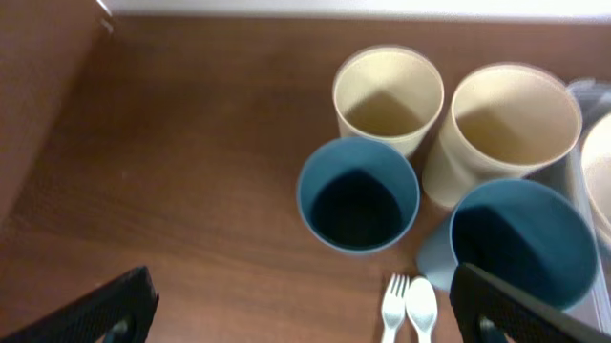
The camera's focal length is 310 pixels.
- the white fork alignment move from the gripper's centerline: right: 0.099 m, down: 0.215 m
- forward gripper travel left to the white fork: 0.177 m
